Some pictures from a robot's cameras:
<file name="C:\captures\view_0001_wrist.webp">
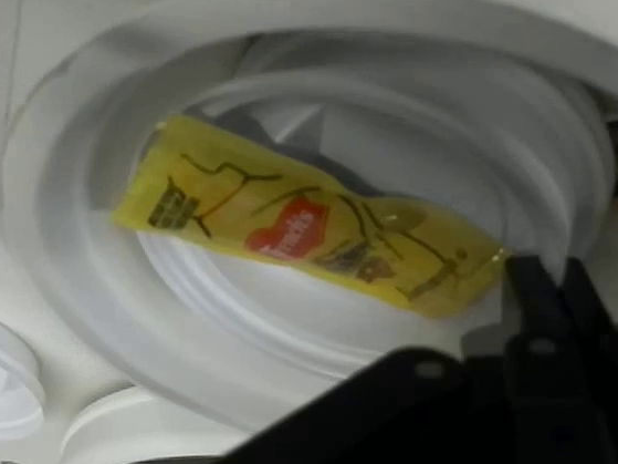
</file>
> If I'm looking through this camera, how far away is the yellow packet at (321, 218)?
17.0 cm
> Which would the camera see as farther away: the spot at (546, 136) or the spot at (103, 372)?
the spot at (103, 372)
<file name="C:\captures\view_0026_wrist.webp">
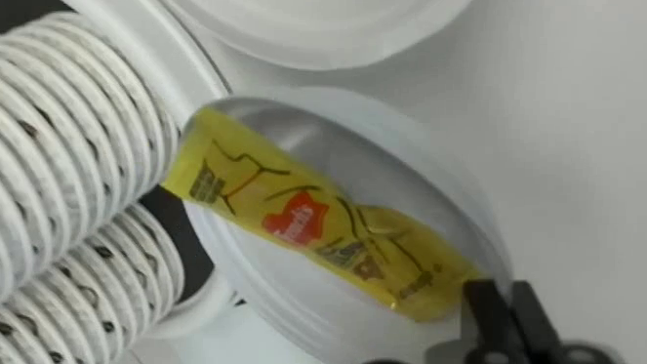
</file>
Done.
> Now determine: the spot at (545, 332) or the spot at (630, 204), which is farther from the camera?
the spot at (630, 204)
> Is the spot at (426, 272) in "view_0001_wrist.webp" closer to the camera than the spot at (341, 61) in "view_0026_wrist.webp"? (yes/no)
yes
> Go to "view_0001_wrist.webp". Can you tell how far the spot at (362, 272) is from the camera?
17.7 cm
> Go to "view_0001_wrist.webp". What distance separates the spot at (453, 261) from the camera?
17.5 cm
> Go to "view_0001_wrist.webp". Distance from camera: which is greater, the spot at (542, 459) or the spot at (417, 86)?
the spot at (417, 86)
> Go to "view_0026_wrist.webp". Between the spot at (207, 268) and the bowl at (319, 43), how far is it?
15.4 cm
